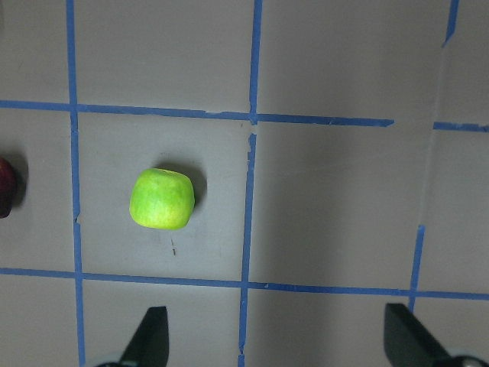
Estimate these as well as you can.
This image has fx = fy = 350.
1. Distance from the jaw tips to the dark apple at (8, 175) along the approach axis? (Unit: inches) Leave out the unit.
12.0
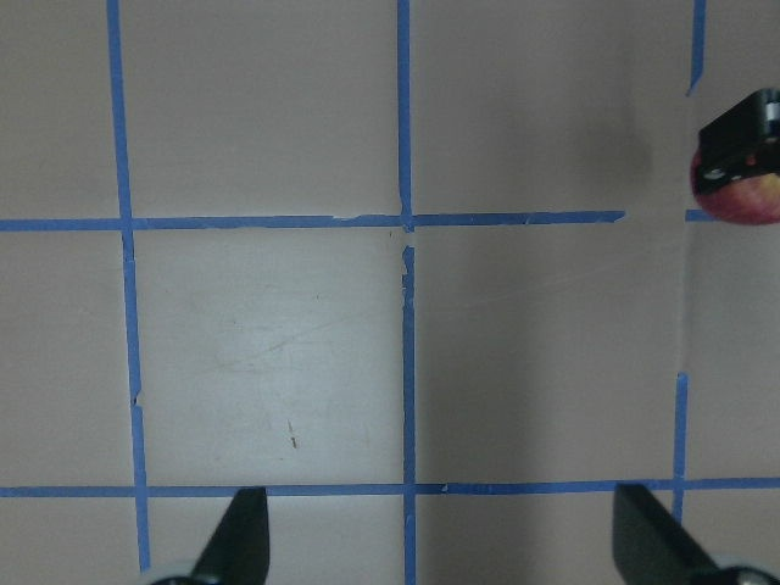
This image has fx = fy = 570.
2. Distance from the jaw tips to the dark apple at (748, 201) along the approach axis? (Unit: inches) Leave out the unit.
9.4
